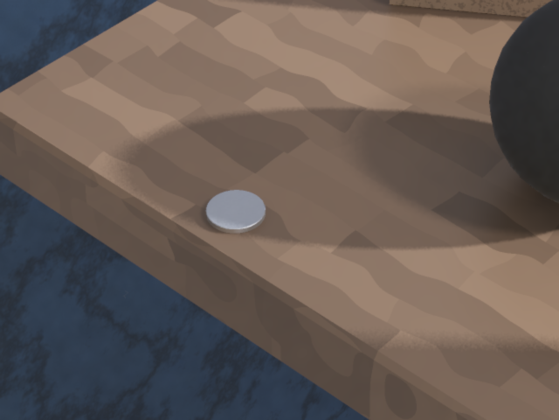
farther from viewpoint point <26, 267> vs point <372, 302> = point <26, 267>
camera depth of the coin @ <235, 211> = 50.4 cm
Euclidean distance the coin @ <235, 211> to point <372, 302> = 5.6 cm
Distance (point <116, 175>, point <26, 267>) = 53.8 cm
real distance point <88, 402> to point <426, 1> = 64.7 cm
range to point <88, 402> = 116.8 cm
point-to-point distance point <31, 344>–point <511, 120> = 66.2 cm
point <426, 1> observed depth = 58.6 cm
